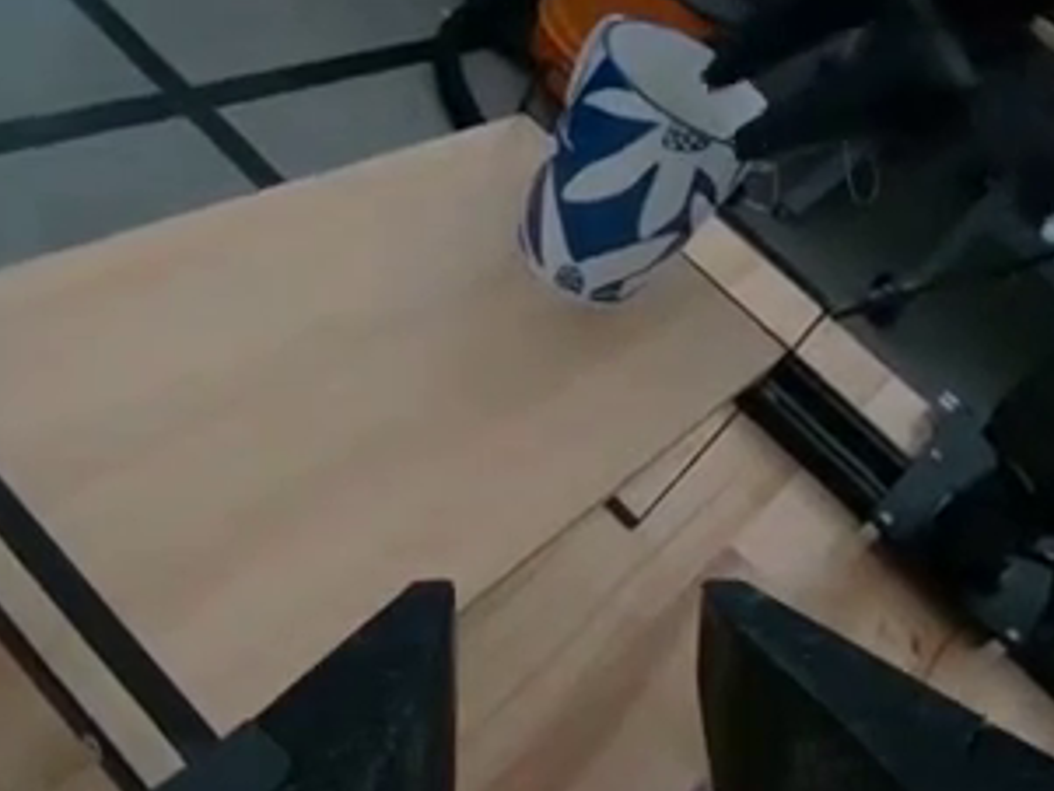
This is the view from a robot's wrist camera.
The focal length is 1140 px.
How wide is the blue mug at (642, 169), for grasping purposes? (in centimeters)
7.9 centimeters
Give the true size of the blue mug at (642, 169) along its longest axis. (in centimeters)
12.6 centimeters
